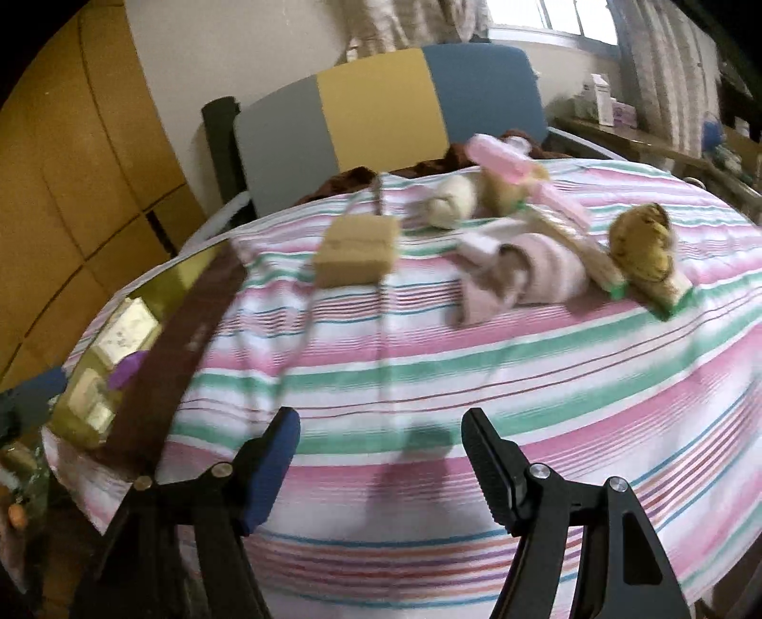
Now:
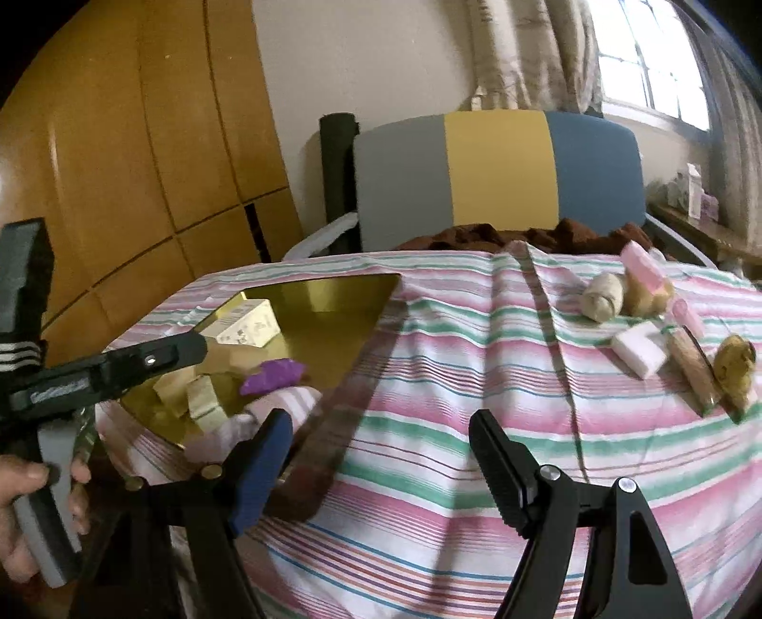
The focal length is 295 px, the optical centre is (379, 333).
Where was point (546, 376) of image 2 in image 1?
[362, 300]
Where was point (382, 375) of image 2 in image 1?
[211, 338]
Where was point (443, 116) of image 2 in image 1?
[316, 75]
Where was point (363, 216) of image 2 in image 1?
[253, 192]
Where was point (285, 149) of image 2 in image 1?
[177, 147]
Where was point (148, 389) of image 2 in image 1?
[64, 406]
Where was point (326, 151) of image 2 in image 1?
[211, 139]
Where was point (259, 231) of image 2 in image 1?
[164, 234]
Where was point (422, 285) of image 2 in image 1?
[268, 242]
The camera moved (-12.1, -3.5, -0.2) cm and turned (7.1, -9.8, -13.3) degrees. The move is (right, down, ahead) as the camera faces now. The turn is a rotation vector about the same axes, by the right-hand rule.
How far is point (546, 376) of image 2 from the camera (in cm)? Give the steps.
Same point in image 1: (362, 300)
Lens distortion: too large to triangulate
Depth: about 23.1 cm
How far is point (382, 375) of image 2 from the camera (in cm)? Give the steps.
Same point in image 1: (211, 338)
Lens distortion: too large to triangulate
Depth: about 28.0 cm
